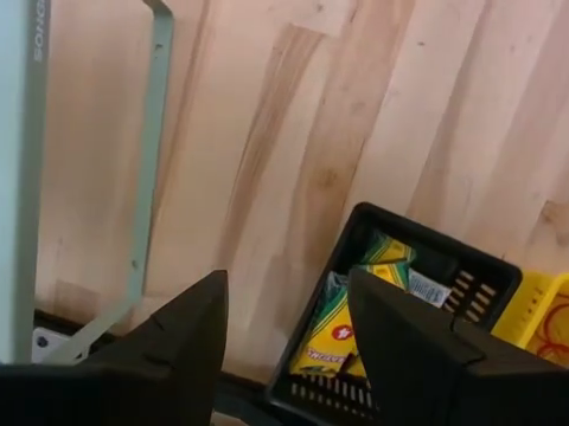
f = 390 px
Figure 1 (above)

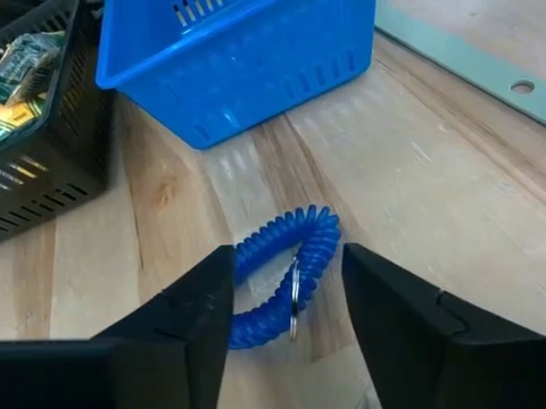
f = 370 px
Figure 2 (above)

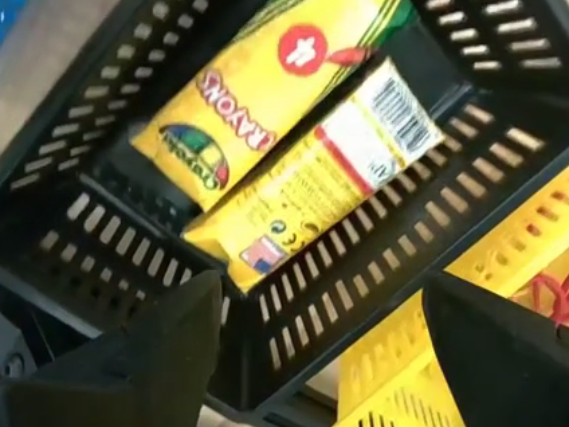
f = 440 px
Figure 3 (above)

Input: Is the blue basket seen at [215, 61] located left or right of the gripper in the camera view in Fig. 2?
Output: Left
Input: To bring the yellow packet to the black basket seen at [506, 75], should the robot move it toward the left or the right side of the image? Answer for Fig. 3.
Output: Right
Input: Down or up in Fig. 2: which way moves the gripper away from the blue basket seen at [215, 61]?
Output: Down
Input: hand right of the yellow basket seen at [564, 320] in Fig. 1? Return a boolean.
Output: False
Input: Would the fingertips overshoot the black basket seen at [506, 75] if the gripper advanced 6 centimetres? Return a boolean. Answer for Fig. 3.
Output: True
